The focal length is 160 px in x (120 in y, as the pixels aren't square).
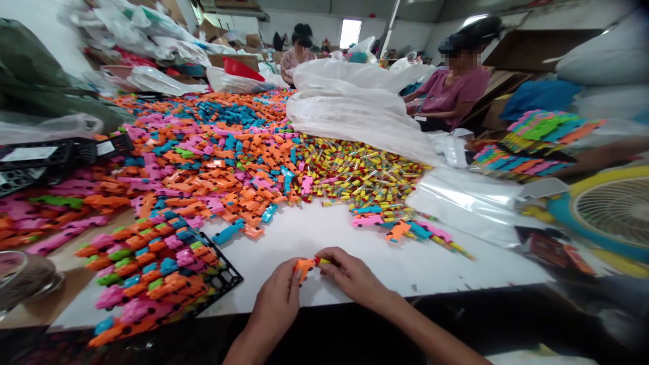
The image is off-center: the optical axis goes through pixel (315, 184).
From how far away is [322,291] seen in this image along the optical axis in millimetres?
300

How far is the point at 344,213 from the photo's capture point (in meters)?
0.454

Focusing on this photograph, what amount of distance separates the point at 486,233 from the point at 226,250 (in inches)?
24.88

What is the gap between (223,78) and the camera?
1347mm

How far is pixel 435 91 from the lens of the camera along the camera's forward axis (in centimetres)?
113.7

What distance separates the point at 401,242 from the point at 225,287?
0.389 meters

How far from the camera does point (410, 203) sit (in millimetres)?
459

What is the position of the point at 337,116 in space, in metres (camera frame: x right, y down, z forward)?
(0.079, -0.328, 0.583)

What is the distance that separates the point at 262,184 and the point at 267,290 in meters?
0.308

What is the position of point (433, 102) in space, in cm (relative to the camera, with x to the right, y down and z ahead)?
(84.8, -78.3, 115.7)

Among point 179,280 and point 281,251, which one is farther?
point 281,251

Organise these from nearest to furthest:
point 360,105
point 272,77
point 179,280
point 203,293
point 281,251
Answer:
point 179,280
point 203,293
point 281,251
point 360,105
point 272,77

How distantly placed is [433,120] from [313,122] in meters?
0.789

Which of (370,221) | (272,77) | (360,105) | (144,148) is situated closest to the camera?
(370,221)

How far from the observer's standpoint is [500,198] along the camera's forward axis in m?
0.504

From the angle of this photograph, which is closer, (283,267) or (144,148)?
(283,267)

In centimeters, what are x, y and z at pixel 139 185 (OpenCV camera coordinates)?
(-48.8, 0.4, 44.6)

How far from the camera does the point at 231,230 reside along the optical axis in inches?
14.43

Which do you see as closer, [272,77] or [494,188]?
[494,188]

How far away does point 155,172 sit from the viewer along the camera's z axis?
0.458 metres

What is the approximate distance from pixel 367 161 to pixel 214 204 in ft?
1.522

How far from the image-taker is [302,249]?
362 millimetres

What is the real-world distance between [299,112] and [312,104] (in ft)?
0.212
